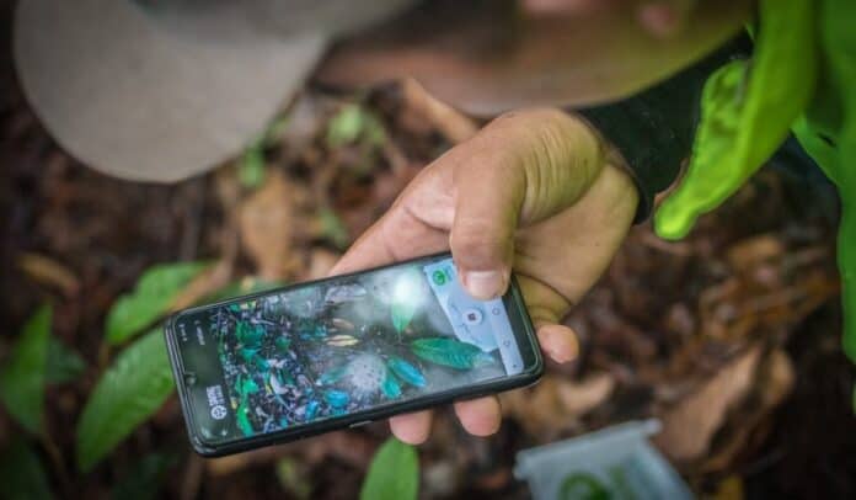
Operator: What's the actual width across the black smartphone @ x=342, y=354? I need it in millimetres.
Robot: 63 mm
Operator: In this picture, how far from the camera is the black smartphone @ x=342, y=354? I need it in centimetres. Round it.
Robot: 54 cm
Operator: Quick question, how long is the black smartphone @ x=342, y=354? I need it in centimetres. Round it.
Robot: 15 cm
